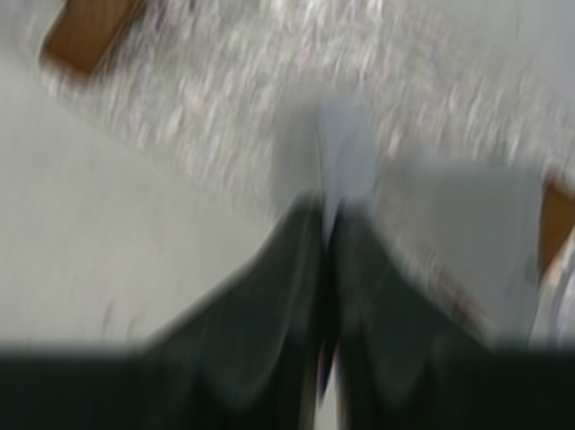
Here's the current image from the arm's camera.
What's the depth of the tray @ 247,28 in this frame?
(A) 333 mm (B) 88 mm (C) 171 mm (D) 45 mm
A

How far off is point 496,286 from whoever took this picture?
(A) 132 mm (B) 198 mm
B

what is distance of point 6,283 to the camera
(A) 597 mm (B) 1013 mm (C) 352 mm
C

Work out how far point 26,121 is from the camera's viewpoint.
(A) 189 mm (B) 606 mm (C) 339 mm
C

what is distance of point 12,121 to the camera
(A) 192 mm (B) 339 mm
B

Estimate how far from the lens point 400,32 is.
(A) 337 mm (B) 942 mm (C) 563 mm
A

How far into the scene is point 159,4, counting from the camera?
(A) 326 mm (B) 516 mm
A

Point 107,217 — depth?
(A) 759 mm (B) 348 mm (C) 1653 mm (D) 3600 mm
B

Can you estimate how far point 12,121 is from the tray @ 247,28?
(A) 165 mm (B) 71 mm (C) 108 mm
C

